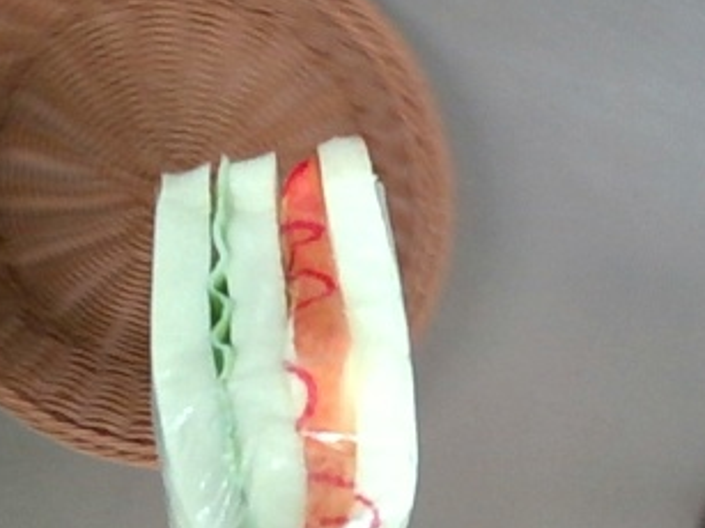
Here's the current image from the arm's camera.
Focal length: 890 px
1. what is distance of the basket at (x=63, y=154) to the camera
[inches] Return JSON.
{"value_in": 19.8}
2. Which would the camera see as farther away: the surface at (x=391, y=283) or the surface at (x=444, y=301)? Return JSON.
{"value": "surface at (x=444, y=301)"}
3. How far away does the surface at (x=299, y=251) sit from the point where this was shot? [inches] Return JSON.
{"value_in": 7.4}
4. How far would I have to move to get from the basket at (x=63, y=154) to the surface at (x=605, y=299) in a straight line? [inches] Return JSON.
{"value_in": 12.6}
5. Depth to the surface at (x=605, y=299), please. [inches] Return JSON.
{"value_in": 20.6}
6. need distance the surface at (x=391, y=283) to the surface at (x=299, y=251)
[inches] Return JSON.
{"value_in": 0.8}
7. Check: the surface at (x=653, y=393) nearer than 10 inches to camera? Return JSON.
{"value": false}
